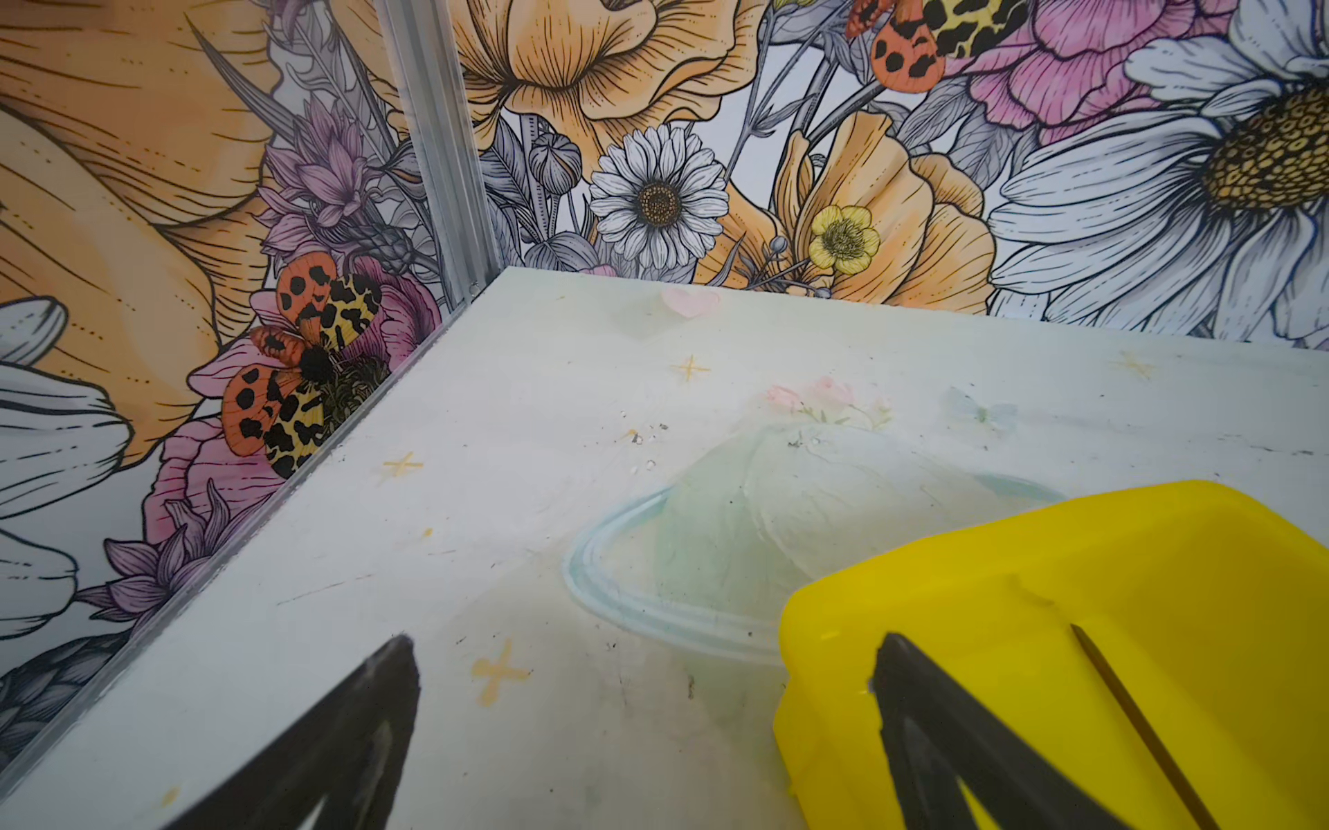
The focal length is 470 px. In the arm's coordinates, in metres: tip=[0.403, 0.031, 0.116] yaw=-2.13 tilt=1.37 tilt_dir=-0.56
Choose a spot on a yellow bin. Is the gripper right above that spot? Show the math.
Yellow bin: pixel (1192, 583)
Spot straight below the gripper: (646, 818)
Offset right in the picture ≈ 0.199 m
Offset up in the picture ≈ 0.050 m
Picture right, in the arm's axes = (cos(yaw), sin(yaw)) = (cos(-2.13), sin(-2.13)) = (-0.531, -0.848)
Picture up, in the arm's axes = (-sin(yaw), cos(yaw)) = (0.848, -0.531)
Move = offset right · picture right + offset up · picture up = 0.199 · (-0.531, -0.848) + 0.050 · (0.848, -0.531) = (-0.063, -0.195) m
Goal = tip + move = (0.403, 0.031) + (-0.063, -0.195) = (0.340, -0.164) m
Length of the move = √((-0.063)² + (-0.195)²) = 0.205 m
Lined up (within 0.02 m)? 0.205 ≥ 0.02, so no
